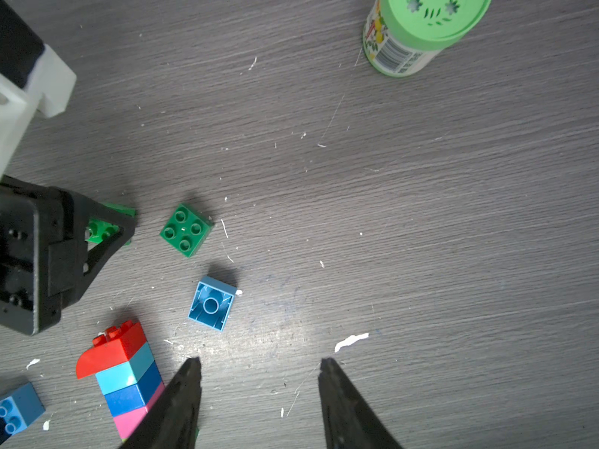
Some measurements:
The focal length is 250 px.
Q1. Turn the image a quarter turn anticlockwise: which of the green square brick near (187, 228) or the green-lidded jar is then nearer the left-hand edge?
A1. the green-lidded jar

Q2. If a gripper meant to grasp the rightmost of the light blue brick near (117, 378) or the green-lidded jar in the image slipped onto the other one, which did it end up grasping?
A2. the light blue brick

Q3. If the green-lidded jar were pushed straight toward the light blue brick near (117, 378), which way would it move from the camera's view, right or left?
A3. left

